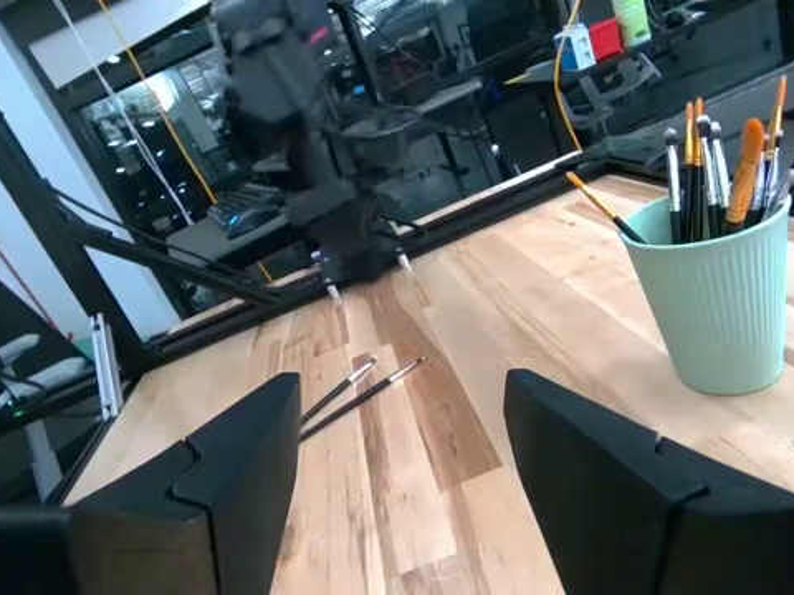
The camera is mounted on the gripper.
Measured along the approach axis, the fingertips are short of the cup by seven inches.
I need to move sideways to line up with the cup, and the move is seven inches right.
